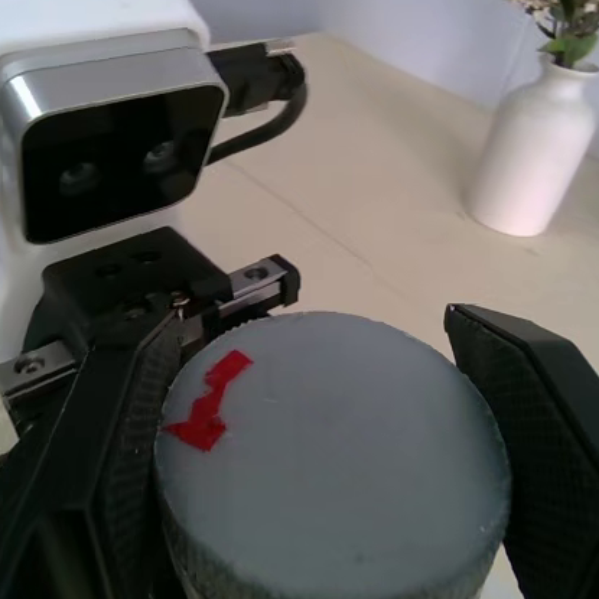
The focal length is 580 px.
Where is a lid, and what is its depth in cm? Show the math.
Pixel: (329, 491)
Opposite edges: (156, 469), (510, 469)
Size in the image = 510 - 156 = 354 px
Actual size ≈ 4.6 cm
Depth = focal length * actual size / size in the image = 580 * 4.6 / 354 = 7.5 cm
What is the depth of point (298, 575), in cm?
6.2
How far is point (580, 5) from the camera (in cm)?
38.1
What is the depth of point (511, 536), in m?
0.08
